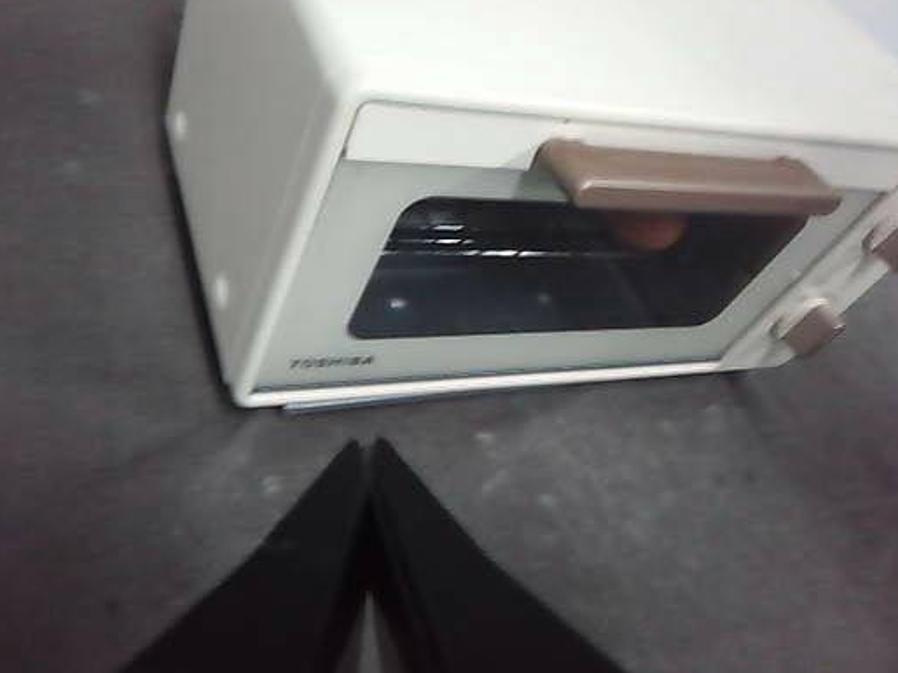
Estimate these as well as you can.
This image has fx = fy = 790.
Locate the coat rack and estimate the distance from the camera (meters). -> I don't see the coat rack anywhere in the frame.
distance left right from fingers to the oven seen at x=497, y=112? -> Looks like 0.041 m right.
